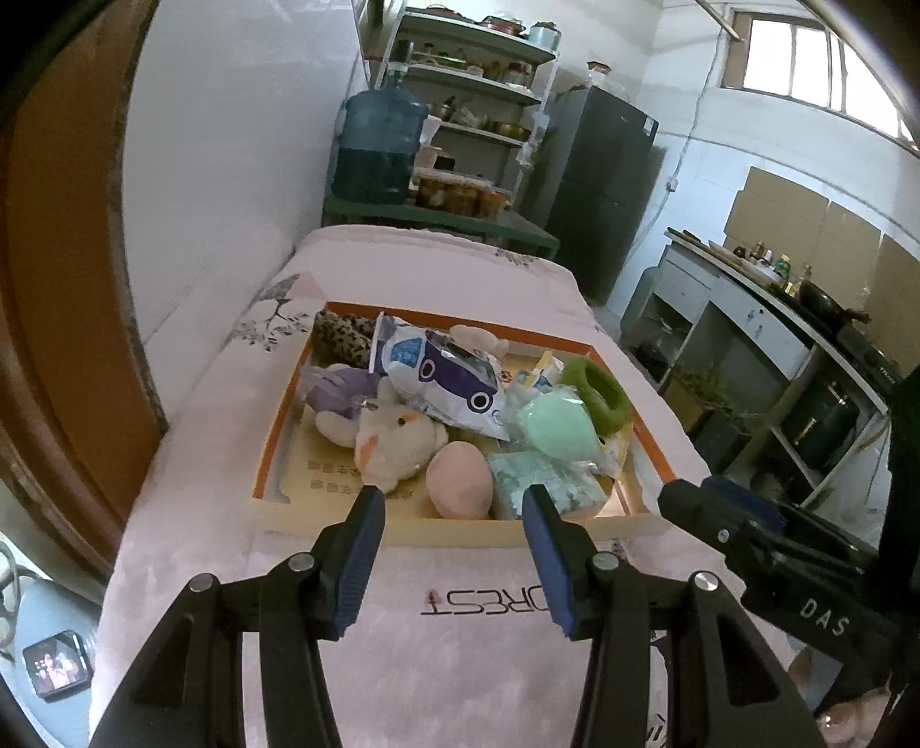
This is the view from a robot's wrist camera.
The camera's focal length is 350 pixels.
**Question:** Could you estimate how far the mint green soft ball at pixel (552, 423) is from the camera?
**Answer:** 22 cm

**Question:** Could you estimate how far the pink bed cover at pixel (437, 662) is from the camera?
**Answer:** 14 cm

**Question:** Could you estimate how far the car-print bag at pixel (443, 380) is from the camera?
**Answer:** 23 cm

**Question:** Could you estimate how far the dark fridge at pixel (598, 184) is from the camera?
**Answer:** 180 cm

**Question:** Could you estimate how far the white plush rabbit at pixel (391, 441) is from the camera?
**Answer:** 21 cm

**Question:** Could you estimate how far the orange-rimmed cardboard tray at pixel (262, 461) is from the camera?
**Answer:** 17 cm

